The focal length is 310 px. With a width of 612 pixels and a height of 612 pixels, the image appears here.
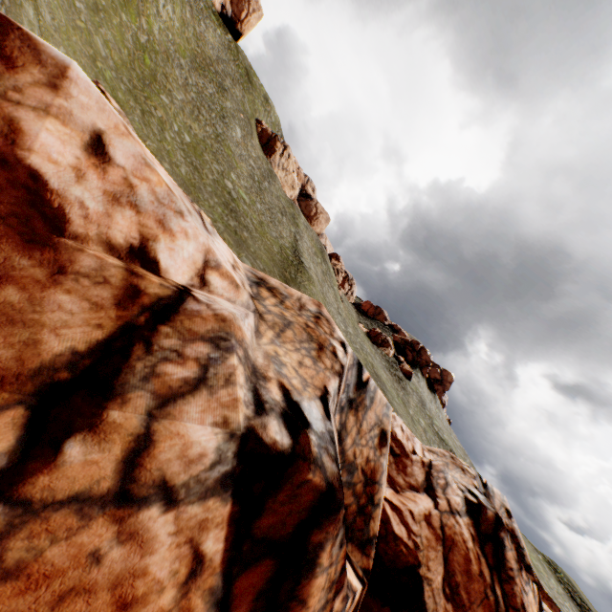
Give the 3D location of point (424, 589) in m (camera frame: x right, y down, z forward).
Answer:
(4.47, 10.72, 11.57)

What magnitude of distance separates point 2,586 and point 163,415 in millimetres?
1756

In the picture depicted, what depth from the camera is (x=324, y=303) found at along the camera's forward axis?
129 ft

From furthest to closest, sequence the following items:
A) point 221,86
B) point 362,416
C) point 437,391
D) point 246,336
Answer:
point 437,391, point 221,86, point 362,416, point 246,336

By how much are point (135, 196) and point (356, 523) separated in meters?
8.81

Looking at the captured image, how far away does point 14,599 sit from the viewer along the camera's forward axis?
260 cm

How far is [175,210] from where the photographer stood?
472 centimetres

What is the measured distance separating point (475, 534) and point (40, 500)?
1806 cm

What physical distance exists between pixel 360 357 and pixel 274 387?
1567 inches

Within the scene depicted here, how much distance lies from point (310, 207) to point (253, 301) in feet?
207

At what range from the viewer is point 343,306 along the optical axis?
57.7 m

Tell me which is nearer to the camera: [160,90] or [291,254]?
[160,90]

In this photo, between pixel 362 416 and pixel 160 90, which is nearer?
pixel 362 416

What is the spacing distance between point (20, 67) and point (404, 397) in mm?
54326

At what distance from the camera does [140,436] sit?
3.48m

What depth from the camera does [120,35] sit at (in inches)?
925

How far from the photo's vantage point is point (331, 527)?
5.08m

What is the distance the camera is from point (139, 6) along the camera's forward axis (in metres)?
27.3

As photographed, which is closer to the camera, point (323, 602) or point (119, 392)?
point (119, 392)

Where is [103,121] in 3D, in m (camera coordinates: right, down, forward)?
(-2.53, -2.30, 3.83)

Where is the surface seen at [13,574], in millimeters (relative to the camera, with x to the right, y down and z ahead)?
(-2497, 2292, 2615)

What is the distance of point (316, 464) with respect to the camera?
16.5 ft

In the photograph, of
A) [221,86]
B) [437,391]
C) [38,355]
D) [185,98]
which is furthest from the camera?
[437,391]
